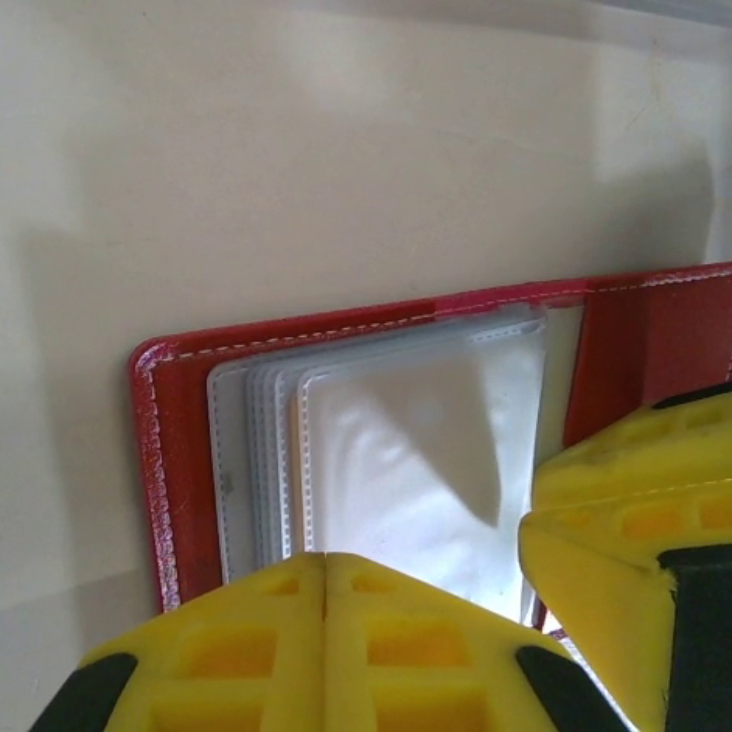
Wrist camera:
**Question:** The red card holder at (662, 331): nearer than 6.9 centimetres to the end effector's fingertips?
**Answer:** no

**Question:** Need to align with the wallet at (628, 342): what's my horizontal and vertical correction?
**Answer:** right by 7.4 centimetres / up by 1.1 centimetres

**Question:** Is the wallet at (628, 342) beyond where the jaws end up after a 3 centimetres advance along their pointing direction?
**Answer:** yes

